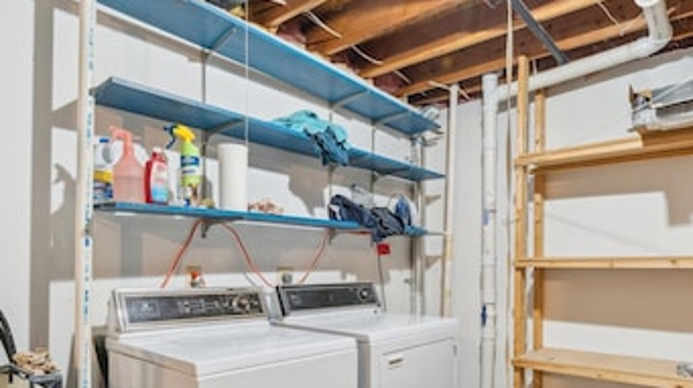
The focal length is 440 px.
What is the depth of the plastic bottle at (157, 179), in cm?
175.1
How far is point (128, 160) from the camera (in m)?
1.729
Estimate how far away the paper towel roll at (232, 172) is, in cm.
195.0
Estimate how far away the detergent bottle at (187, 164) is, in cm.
187.5
